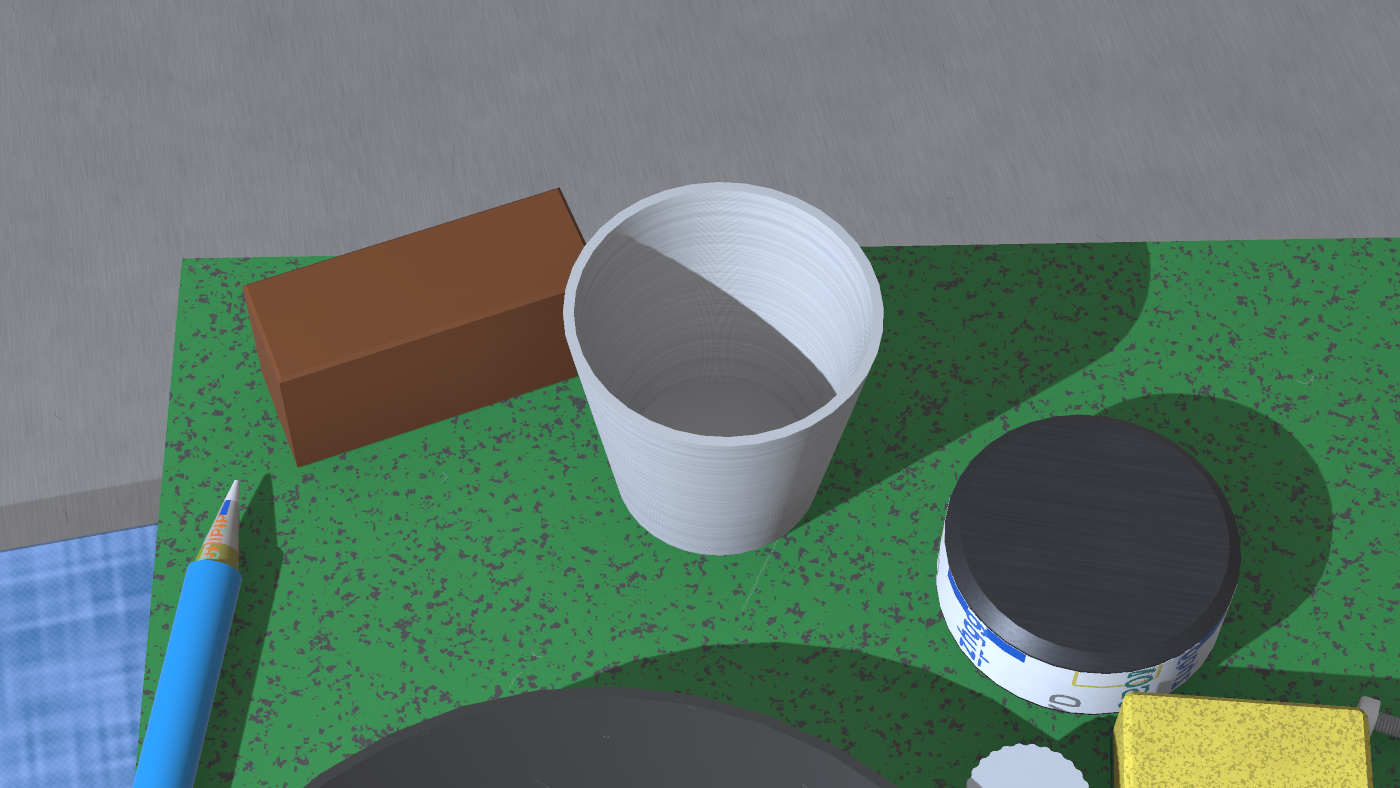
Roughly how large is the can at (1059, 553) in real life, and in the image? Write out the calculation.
Actual size: about 8.3 cm
Endpoints: (947, 511), (1224, 617)
Size in pixels = sqrt((1224 - 947)^2 + (617 - 511)^2) = 297 px
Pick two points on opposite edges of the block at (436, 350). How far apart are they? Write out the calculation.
Actual size: about 5.9 cm
Endpoints: (401, 236), (457, 414)
Size in pixels = sqrt((457 - 401)^2 + (414 - 236)^2) = 187 px
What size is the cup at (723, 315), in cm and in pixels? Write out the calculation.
Actual size: about 10.6 cm
Endpoints: (679, 187), (796, 523)
Size in pixels = sqrt((796 - 679)^2 + (523 - 187)^2) = 356 px
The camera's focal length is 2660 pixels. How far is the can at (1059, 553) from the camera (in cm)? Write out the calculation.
Depth = focal length * actual size / size in pixels = 2660 * 8.3 / 297 = 74.3 cm
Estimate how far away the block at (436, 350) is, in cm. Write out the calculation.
Depth = focal length * actual size / size in pixels = 2660 * 5.9 / 187 = 83.9 cm
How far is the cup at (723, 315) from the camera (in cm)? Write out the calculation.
Depth = focal length * actual size / size in pixels = 2660 * 10.6 / 356 = 79.2 cm
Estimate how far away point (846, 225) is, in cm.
187.5
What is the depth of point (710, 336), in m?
0.808
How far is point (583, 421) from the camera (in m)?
0.819
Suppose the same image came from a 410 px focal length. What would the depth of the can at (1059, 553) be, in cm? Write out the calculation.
Depth = focal length * actual size / size in pixels = 410 * 8.3 / 297 = 11.5 cm
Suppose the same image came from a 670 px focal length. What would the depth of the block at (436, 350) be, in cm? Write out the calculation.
Depth = focal length * actual size / size in pixels = 670 * 5.9 / 187 = 21.1 cm
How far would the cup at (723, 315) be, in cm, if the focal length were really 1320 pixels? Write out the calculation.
Depth = focal length * actual size / size in pixels = 1320 * 10.6 / 356 = 39.3 cm
